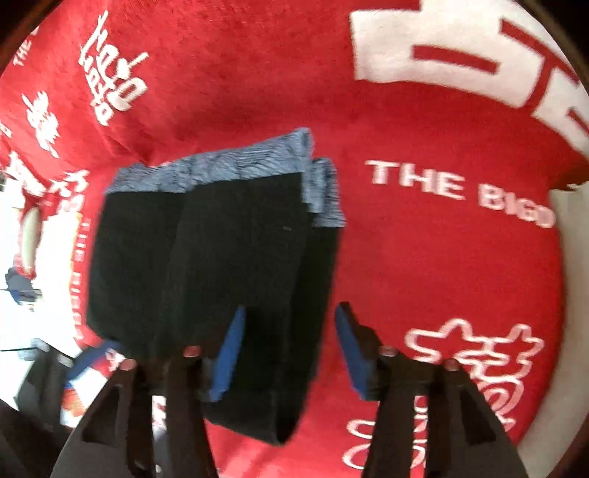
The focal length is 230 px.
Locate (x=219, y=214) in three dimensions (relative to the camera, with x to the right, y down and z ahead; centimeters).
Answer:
(-4.7, -2.4, 14.5)

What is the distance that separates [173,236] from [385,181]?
0.612 ft

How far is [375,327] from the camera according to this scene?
0.165 metres

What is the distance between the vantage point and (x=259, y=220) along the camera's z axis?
136mm

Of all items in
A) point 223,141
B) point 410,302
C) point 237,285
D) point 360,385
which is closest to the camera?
point 360,385

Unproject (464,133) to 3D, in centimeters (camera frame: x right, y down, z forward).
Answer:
(16.9, -11.4, 14.8)

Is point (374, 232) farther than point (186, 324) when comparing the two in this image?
Yes

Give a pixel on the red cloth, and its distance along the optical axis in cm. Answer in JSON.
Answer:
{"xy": [423, 265], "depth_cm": 16.3}

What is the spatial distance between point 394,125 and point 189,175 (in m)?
0.193

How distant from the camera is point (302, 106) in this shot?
0.187 m

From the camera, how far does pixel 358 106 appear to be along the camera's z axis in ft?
0.564

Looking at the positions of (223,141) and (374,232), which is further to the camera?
(223,141)

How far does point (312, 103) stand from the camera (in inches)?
7.13

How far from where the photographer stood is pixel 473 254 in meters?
0.149

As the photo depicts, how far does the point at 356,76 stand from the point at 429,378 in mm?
202

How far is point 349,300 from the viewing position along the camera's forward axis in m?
0.176

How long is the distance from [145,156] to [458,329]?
1.596 feet

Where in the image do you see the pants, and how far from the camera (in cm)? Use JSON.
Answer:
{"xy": [221, 257], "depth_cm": 13.7}

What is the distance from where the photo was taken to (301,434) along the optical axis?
6.33 inches
